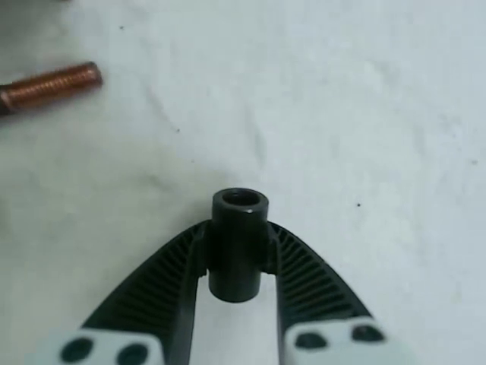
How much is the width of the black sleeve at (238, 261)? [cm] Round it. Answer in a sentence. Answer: A grasp on the black sleeve at (238, 261) requires a jaw opening of about 2 cm.
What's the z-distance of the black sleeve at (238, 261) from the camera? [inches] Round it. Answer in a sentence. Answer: Looking through the camera, the black sleeve at (238, 261) is about 5 in away.
